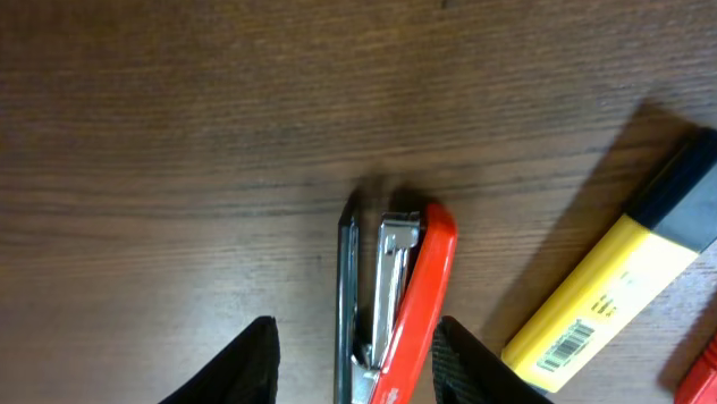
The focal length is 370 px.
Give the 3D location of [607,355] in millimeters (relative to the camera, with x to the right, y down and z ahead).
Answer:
(106, 66, 155)

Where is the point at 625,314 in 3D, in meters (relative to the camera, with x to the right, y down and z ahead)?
(0.094, 0.040, 0.128)

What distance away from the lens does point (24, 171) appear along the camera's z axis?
149 mm

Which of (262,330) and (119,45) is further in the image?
(119,45)

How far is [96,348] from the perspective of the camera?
0.610ft

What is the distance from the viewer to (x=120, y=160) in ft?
0.468

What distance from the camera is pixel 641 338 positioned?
14.9 cm

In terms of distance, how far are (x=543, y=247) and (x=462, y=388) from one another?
0.279 feet

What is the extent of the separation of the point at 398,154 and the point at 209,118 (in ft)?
0.227

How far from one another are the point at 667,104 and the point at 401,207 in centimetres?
9.1

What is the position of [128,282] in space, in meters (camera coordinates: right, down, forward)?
(-0.104, 0.036, 0.166)

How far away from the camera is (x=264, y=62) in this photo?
0.403ft

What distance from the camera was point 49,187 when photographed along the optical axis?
15.1 cm

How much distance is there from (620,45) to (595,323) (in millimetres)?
93

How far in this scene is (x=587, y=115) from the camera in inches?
4.65

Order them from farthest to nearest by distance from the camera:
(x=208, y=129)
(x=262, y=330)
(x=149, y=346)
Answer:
1. (x=149, y=346)
2. (x=208, y=129)
3. (x=262, y=330)

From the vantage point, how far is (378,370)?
0.476 feet

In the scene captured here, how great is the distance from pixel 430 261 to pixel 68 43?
0.145 metres

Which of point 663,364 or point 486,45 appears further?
point 663,364

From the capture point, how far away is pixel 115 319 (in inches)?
6.94

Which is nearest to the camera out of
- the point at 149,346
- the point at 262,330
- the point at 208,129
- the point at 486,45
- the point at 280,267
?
the point at 262,330

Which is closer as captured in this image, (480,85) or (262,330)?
(262,330)

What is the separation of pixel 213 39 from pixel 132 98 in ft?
0.128
